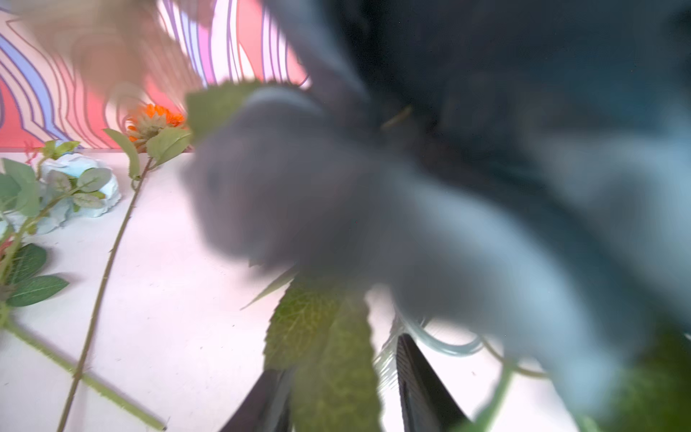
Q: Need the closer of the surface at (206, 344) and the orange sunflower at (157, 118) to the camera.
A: surface at (206, 344)
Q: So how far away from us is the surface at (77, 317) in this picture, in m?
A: 0.252
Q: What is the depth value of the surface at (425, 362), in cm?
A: 7.7
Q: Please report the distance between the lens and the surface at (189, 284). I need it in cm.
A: 30.7
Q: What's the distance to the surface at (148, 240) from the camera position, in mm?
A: 333
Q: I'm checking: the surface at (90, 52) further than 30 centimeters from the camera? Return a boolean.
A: True
